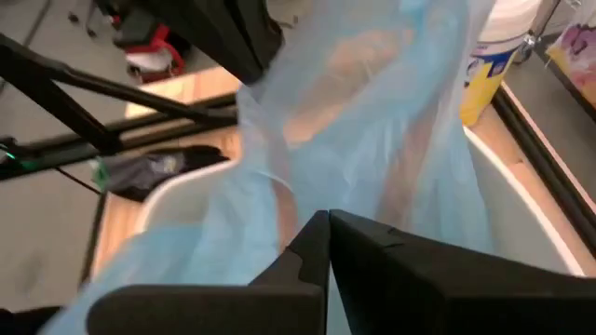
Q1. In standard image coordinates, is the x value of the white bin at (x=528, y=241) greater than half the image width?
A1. yes

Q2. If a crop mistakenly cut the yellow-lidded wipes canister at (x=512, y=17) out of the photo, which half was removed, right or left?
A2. right

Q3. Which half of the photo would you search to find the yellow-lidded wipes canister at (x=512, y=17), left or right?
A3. right

